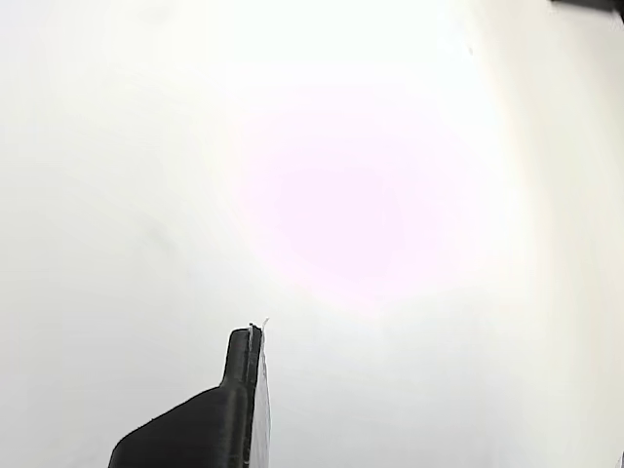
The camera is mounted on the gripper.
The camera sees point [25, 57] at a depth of 0.269 m.
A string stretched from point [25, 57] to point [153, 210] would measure 0.107 m.
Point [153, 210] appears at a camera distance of 0.244 m.
